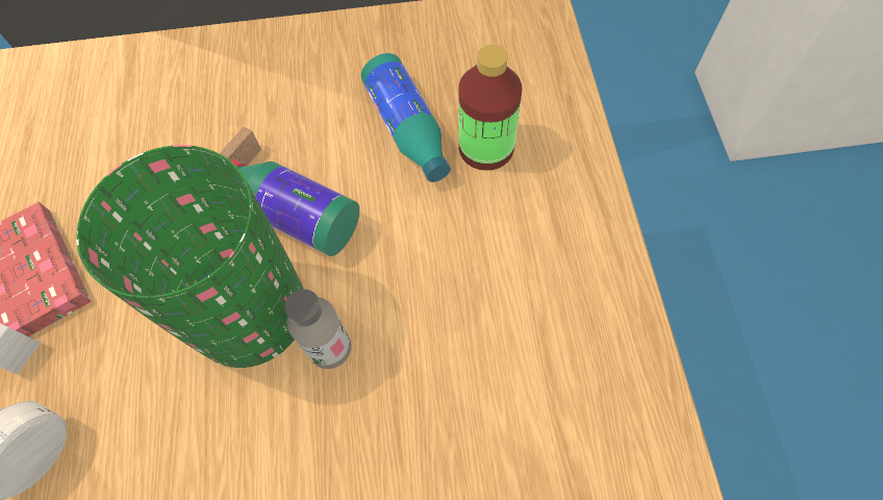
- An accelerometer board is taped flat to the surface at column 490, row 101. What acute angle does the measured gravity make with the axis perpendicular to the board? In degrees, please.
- 56 deg
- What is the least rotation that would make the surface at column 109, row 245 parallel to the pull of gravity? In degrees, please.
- 0 deg
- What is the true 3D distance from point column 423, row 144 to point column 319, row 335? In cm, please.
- 26.1 centimeters
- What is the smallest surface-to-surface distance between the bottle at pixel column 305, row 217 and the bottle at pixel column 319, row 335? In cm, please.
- 7.1 centimeters
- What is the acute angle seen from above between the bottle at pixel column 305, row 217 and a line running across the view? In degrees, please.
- 29 deg
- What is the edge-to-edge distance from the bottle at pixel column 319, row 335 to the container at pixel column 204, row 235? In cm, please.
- 1.2 centimeters
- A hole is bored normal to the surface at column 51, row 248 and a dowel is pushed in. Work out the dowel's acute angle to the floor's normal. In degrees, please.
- 1 deg
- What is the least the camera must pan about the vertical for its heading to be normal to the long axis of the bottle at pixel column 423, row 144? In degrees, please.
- 65 deg
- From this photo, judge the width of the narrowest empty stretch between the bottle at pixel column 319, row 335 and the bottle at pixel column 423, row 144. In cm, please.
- 19.2 centimeters
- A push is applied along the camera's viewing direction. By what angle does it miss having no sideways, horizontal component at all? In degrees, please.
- 26 deg
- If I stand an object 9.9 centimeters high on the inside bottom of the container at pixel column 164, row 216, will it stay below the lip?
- yes
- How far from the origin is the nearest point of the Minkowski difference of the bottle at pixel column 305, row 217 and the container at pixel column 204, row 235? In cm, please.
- 2.3 centimeters
